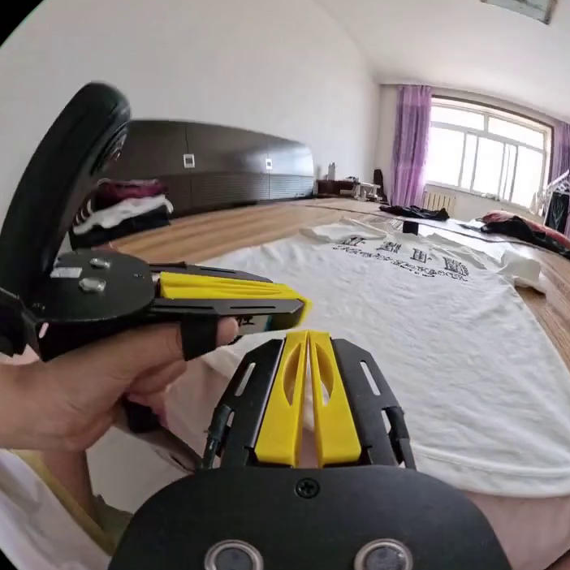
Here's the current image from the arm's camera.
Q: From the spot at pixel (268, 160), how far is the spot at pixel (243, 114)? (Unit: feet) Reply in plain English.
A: About 1.7 ft, straight-line.
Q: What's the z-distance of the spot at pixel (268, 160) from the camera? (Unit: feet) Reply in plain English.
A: I'd say 7.1 ft.
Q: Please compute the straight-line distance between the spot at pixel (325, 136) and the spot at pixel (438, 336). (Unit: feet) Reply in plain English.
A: Estimated: 11.5 ft.
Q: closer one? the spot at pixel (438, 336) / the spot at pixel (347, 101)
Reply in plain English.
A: The spot at pixel (438, 336) is in front.
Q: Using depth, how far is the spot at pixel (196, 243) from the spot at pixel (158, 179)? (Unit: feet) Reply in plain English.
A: Approximately 3.5 ft.
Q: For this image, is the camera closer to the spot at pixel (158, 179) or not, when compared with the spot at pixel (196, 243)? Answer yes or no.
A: No.
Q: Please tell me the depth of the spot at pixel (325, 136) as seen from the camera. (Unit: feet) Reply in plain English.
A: 9.7 ft from the camera.
